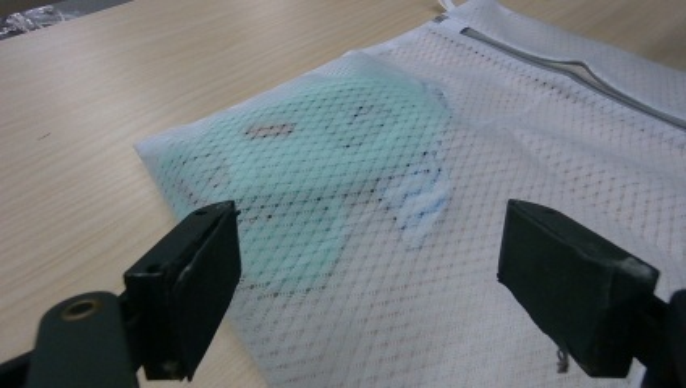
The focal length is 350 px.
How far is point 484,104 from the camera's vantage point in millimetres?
268

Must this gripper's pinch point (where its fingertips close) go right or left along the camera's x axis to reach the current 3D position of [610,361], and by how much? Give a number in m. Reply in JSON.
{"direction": "right", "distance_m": 0.040}

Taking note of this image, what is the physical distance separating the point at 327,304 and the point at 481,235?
92mm

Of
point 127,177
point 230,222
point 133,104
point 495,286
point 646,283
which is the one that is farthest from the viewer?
point 133,104

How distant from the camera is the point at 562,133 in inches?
9.85

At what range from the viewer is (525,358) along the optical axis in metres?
0.154

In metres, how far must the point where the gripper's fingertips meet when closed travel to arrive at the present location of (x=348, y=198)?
0.091

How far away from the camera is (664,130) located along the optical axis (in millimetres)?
246

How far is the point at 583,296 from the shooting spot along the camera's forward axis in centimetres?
6.7

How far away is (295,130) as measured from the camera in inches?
8.90

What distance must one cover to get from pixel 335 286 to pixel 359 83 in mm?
145

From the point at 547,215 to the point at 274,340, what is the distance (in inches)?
5.00

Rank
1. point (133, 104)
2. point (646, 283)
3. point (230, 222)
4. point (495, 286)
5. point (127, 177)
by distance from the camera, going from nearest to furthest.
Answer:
point (646, 283)
point (230, 222)
point (495, 286)
point (127, 177)
point (133, 104)

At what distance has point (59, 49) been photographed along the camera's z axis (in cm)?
33.1

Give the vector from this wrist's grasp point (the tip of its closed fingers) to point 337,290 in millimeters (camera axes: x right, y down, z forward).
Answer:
(-13, 41, 60)

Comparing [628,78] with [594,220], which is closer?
[594,220]

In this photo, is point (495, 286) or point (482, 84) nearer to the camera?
point (495, 286)

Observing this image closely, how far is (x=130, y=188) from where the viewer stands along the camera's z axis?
21.9 cm

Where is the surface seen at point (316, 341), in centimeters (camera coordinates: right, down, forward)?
(-1.1, 6.8, 15.9)

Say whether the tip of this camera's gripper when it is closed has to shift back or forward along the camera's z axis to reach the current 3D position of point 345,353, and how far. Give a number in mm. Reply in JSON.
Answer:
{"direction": "forward", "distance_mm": 43}

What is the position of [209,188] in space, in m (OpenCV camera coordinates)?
(-0.077, -0.003, 0.206)

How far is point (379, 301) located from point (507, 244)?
0.296 ft

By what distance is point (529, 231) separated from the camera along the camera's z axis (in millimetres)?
83

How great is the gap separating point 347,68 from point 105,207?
189 mm

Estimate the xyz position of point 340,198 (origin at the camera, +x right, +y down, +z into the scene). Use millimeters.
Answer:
(0, 3, 203)

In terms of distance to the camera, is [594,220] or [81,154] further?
[81,154]

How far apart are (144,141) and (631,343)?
269mm
